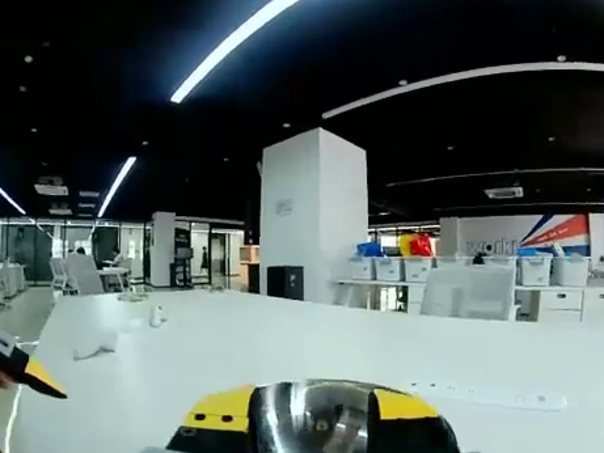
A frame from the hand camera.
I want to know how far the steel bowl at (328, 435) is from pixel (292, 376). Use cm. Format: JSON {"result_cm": 28.1}
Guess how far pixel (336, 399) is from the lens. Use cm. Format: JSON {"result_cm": 22.4}
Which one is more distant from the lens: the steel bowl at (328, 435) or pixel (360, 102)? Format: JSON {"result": "pixel (360, 102)"}
